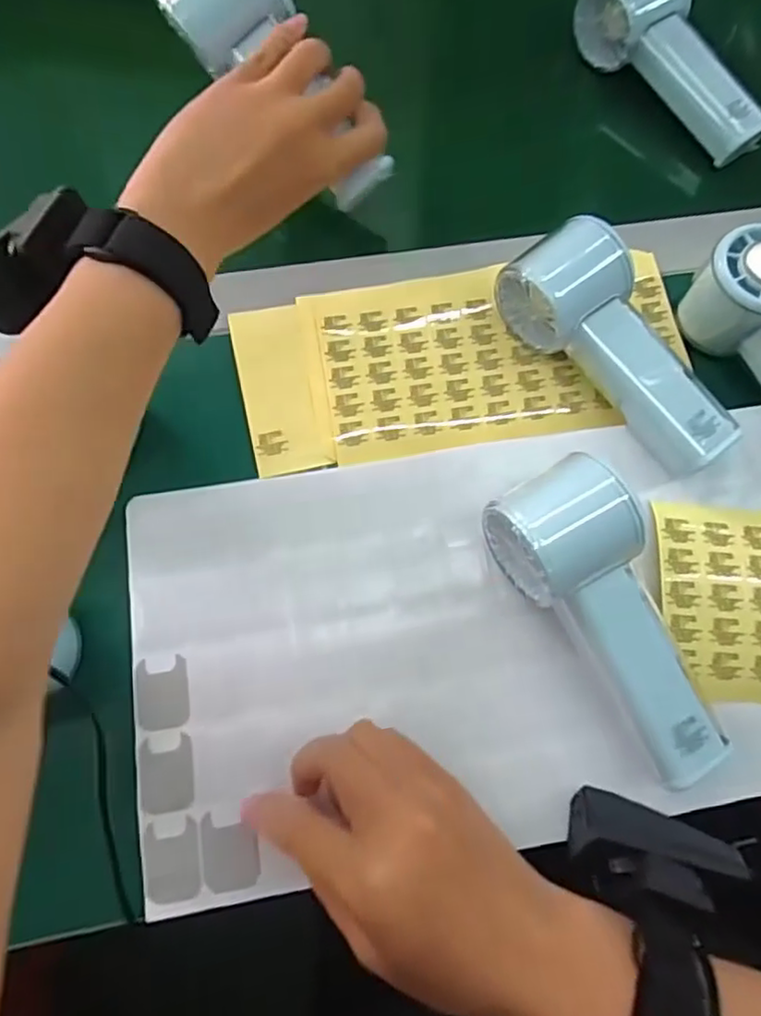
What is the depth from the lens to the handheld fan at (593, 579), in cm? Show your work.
Edge pixels: (521, 484), (729, 753)
Physical size across the view ≈ 16.2 cm
Size in pixels = √((729 − 521)² + (753 − 484)²) = 340 px
Focal length ≈ 630 px
Depth = focal length × physical size / size in pixels = 630 × 16.2 / 340 = 30.0 cm
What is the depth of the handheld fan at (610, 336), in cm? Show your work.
Edge pixels: (542, 237), (690, 473)
Physical size across the view ≈ 15.6 cm
Size in pixels = √((690 − 542)² + (473 − 237)²) = 279 px
Depth = focal length × physical size / size in pixels = 630 × 15.6 / 279 = 35.2 cm
